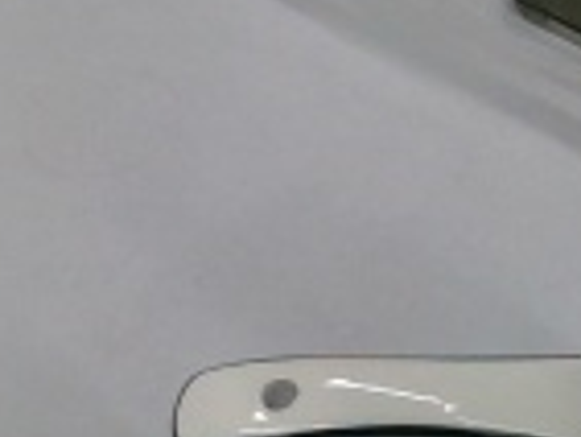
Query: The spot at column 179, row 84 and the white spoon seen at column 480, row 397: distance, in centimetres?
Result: roughly 11.2 centimetres
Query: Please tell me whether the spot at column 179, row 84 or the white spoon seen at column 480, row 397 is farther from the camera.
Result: The spot at column 179, row 84 is farther.
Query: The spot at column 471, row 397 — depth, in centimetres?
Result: 14.8 centimetres or so.
